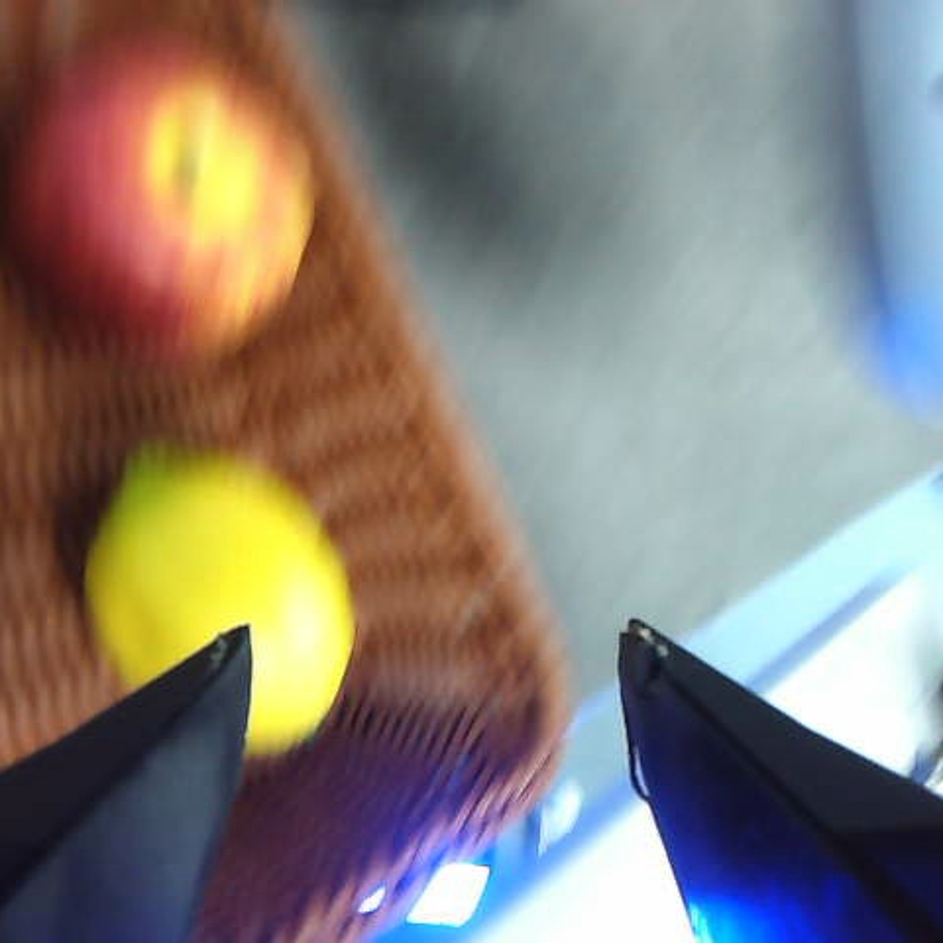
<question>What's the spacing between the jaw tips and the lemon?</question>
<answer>107 mm</answer>
